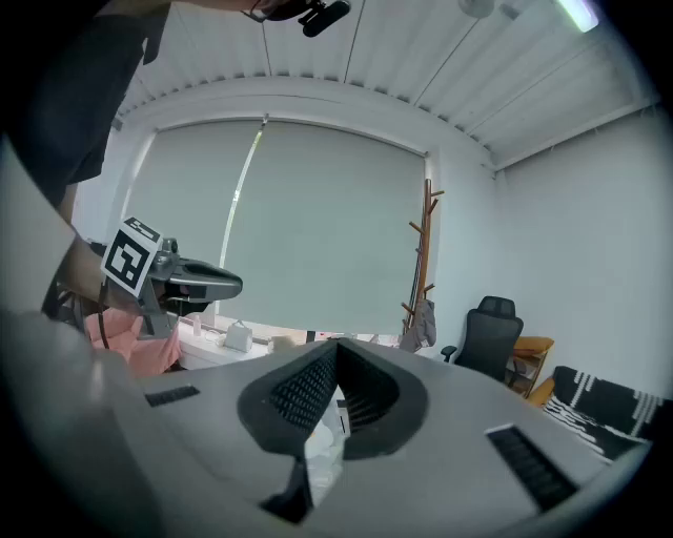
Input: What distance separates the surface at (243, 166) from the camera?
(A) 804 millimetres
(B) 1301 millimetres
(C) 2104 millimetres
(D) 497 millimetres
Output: (B)
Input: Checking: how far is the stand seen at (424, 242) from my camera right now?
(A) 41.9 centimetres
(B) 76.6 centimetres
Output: (B)
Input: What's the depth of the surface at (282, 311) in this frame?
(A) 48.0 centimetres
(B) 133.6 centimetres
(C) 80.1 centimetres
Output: (B)
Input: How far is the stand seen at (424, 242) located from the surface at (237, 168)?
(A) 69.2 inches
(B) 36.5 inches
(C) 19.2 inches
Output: (A)
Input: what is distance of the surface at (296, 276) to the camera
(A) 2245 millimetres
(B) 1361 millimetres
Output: (B)
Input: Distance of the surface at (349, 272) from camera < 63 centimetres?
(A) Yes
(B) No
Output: (B)
